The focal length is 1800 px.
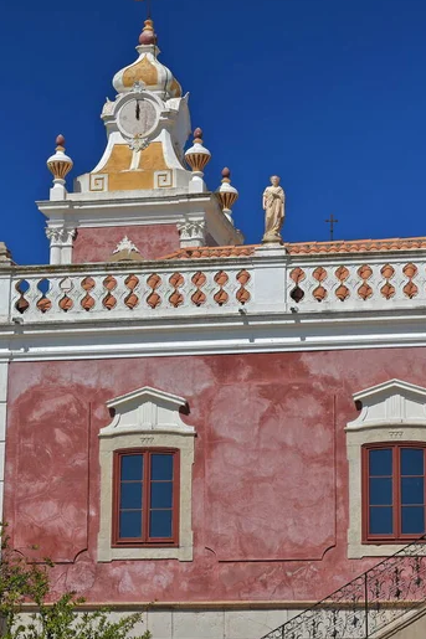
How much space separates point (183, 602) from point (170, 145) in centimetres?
1559

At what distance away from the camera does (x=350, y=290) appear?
25.4 metres

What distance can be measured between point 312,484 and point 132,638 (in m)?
3.24

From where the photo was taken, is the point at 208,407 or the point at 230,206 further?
the point at 230,206

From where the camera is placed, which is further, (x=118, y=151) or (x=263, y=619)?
(x=118, y=151)

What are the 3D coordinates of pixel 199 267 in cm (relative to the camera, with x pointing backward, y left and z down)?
(-2592, 20, -75)

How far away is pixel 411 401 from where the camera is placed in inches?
974

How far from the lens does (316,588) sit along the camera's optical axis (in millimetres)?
24381

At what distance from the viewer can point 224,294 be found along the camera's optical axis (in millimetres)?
25782

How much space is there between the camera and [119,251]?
3744 centimetres

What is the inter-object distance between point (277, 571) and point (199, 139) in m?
15.4

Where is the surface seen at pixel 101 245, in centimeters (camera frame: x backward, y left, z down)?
(-3804, 236, -157)

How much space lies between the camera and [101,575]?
25086 mm

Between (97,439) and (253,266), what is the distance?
11.0ft

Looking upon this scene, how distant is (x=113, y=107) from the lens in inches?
1511

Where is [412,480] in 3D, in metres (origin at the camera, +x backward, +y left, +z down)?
(-24.38, -2.71, 2.19)

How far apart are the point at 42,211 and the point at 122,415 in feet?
44.4

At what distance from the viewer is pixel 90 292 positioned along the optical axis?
86.2 ft

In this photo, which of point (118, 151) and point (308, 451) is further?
point (118, 151)

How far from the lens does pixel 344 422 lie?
24934mm

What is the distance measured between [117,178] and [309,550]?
1525 cm
